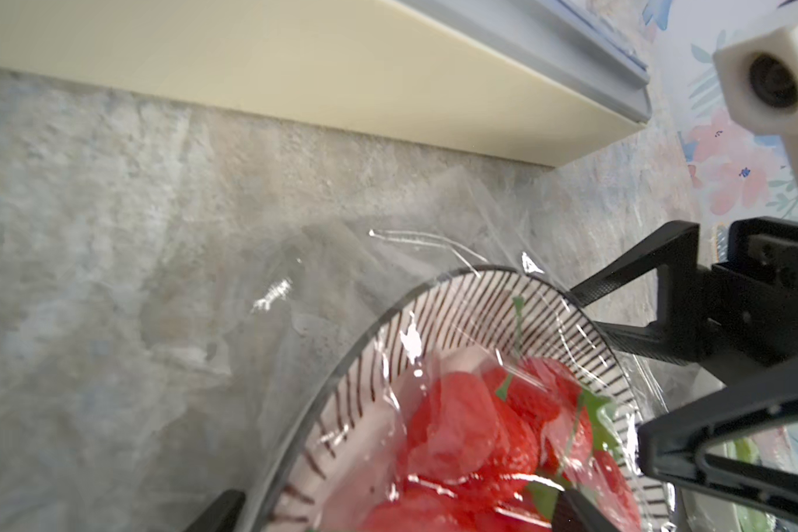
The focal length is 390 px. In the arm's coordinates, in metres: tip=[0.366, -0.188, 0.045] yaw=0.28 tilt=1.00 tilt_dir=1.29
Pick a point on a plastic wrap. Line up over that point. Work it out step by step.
Plastic wrap: at (479, 403)
Spot straight below the gripper: (401, 502)
Gap right in the image ≈ 0.027 m
Gap up in the image ≈ 0.022 m
Image right, in the arm's axes = (cos(yaw), sin(yaw)) = (cos(0.28), sin(0.28)) = (0.961, 0.276)
Image up, in the arm's axes = (-sin(yaw), cos(yaw)) = (-0.276, 0.961)
Move = gap right × image right + gap up × image up = 0.027 × (0.961, 0.276) + 0.022 × (-0.276, 0.961) = (0.020, 0.029) m
Target = tip + move = (0.366, -0.188) + (0.020, 0.029) = (0.386, -0.159) m
Length of the move = √(0.020² + 0.029²) = 0.035 m
Lined up already (within 0.02 m)? 0.035 ≥ 0.02, so no
